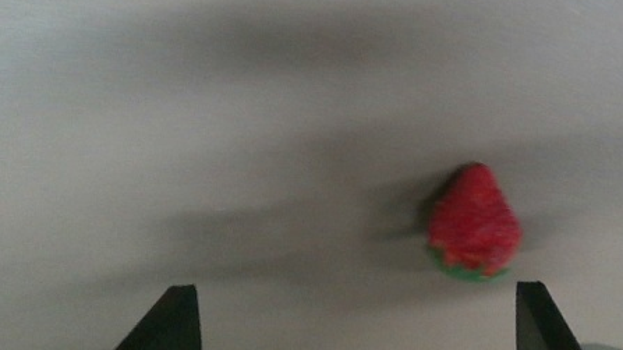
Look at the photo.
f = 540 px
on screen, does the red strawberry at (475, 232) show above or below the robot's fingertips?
Above

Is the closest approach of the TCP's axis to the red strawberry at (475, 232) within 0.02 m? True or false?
False

